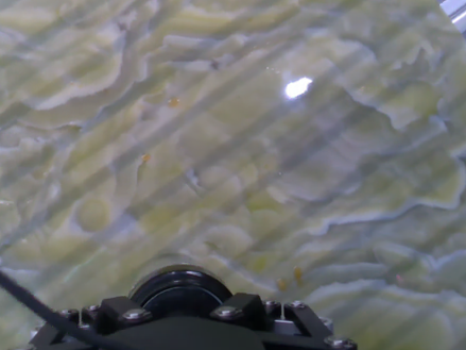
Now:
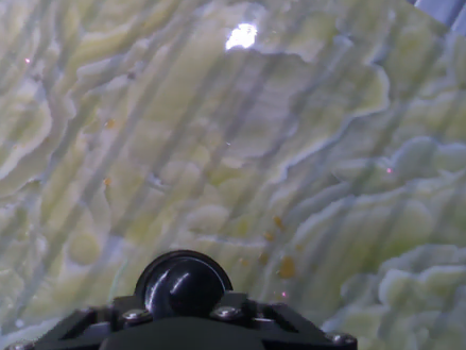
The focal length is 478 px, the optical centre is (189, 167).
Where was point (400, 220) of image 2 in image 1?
[421, 327]
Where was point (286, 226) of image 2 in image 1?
[304, 281]
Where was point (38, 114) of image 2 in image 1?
[109, 62]
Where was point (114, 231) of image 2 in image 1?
[130, 210]
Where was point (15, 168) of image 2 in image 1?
[62, 104]
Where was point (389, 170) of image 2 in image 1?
[430, 271]
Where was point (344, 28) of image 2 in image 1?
[444, 111]
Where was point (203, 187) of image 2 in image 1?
[238, 206]
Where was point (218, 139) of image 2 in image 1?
[272, 165]
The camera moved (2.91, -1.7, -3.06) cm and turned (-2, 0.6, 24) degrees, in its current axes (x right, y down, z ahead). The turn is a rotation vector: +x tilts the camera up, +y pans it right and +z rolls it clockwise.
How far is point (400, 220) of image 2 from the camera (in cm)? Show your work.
In image 1: (421, 327)
Lens distortion: small
Corrected for the turn = (421, 327) rotated by (2, -0.6, -24) degrees = (454, 203)
Disparity in x = 454 - 400 = 54 px
Pixels from centre = 454 - 189 = 265 px
Depth = (focal length · move right - pixels from centre · move ahead) / disparity = (478 · 2.91 - 265 · (-3.06)) / 54 = (1390.98 - (-810.9)) / 54 = 2201.88 / 54 = 40.8 cm
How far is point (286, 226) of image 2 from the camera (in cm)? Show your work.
In image 1: (304, 281)
Lens distortion: small
Corrected for the turn = (304, 281) rotated by (2, -0.6, -24) degrees = (331, 209)
Disparity in x = 331 - 286 = 45 px
Pixels from centre = 331 - 189 = 142 px
Depth = (focal length · move right - pixels from centre · move ahead) / disparity = (478 · 2.91 - 142 · (-3.06)) / 45 = (1390.98 - (-434.52)) / 45 = 1825.5 / 45 = 40.6 cm
